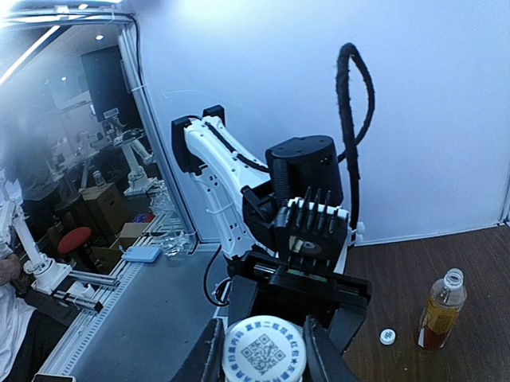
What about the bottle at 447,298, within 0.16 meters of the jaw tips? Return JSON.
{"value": false}
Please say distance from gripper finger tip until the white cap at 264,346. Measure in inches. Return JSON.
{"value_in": 0.5}
